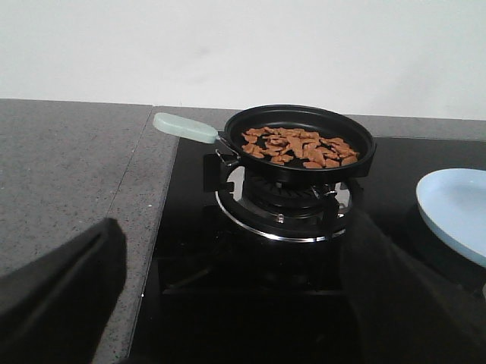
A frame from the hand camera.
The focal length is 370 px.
In terms of distance to the camera, which is greater: the pale green handle or the frying pan? The frying pan
Please estimate how far the pale green handle at <176, 125> lies from the frying pan at <331, 124>. ~20.9 cm
Can you estimate how long the pale green handle is? ~6.4 cm
